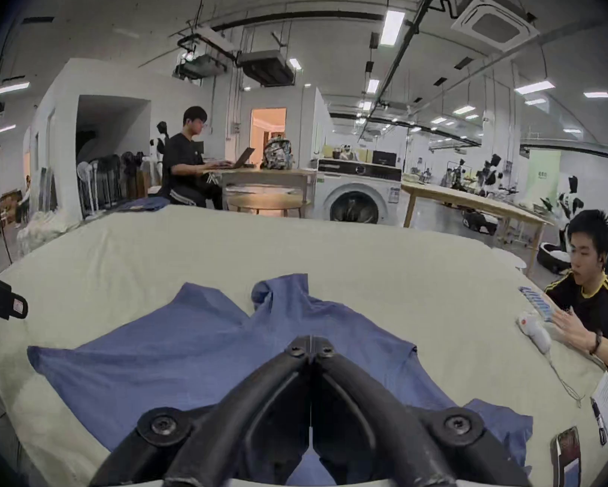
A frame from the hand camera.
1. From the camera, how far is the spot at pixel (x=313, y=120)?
225 inches
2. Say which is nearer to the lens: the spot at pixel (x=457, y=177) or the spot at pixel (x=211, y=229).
The spot at pixel (x=211, y=229)
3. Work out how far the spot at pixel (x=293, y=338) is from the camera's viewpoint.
13 inches
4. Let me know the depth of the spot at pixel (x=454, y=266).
24 inches
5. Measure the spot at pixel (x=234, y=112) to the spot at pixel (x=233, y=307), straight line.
266 inches
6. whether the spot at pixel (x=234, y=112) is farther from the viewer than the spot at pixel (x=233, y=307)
Yes
